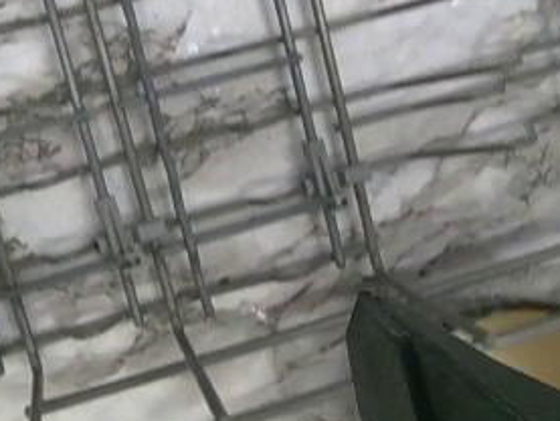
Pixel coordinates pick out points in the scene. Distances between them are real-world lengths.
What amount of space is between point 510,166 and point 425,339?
24.6cm

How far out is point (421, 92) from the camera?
33.2cm

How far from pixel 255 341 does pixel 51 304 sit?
8.5 cm

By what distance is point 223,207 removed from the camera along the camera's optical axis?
0.312 meters

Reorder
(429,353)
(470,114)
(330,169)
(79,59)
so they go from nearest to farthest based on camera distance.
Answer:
1. (429,353)
2. (79,59)
3. (330,169)
4. (470,114)

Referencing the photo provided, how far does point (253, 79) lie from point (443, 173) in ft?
0.298

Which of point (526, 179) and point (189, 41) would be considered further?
point (526, 179)

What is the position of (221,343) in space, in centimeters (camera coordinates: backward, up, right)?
(-32.5, -5.4, -2.4)

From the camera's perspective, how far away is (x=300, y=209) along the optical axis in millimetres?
318

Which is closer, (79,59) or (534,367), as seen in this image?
(79,59)

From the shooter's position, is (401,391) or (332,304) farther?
(332,304)

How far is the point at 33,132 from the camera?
0.290 metres

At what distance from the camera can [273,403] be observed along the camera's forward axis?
0.330 meters

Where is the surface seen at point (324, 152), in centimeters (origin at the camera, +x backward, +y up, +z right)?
(-31.8, 2.3, 1.7)

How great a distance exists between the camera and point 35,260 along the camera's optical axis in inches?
11.66

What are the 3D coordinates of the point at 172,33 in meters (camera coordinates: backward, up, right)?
(-0.300, 0.067, -0.041)

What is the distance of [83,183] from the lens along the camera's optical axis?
29.8 cm

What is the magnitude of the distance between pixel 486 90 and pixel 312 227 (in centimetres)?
9.2

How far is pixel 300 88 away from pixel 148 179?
0.226 ft

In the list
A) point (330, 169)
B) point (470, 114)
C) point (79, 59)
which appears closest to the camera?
point (79, 59)

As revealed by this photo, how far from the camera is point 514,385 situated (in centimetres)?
10.2

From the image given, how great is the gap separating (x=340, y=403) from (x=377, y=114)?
0.405 ft

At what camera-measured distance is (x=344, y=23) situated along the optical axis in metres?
0.317
